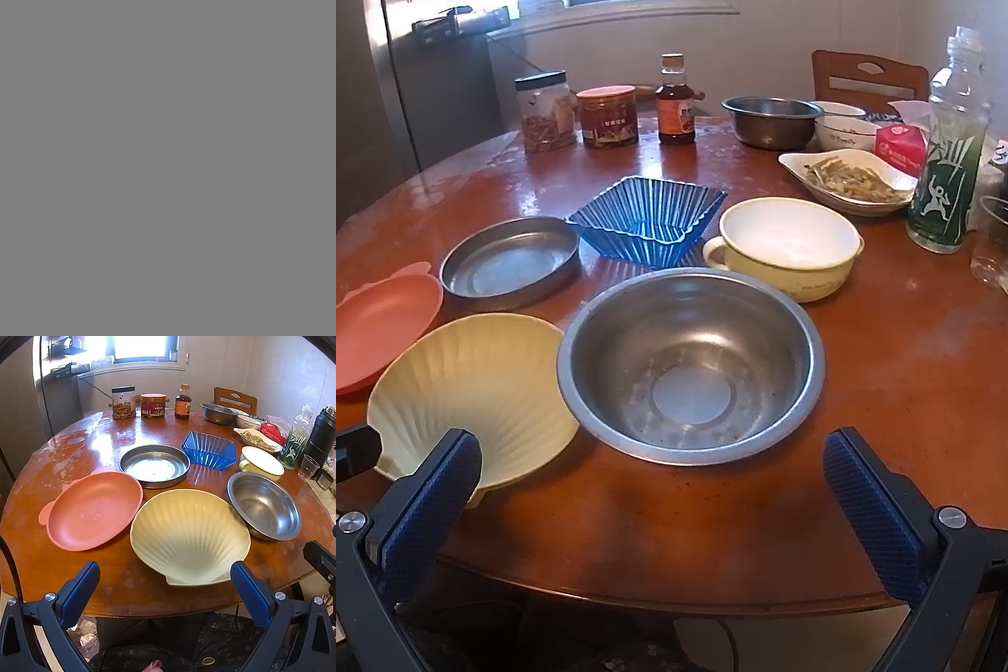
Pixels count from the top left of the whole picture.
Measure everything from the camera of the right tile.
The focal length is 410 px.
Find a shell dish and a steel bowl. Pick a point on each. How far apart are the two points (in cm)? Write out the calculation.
Shell dish: at (470, 390), depth ≈ 25.8 cm
Steel bowl: at (688, 363), depth ≈ 26.9 cm
Difference across the image ≈ 15.1 cm
Depth difference = 26.9 − 25.8 = 1.1 cm
Straight-line distance = √(difference across the image² + depth difference²) = √(15.1² + 1.1²) = 15.1 cm
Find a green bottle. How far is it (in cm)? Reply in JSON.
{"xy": [946, 158], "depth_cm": 29.6}
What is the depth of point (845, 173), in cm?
47.2
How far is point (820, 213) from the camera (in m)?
0.332
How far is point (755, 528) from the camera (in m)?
0.181
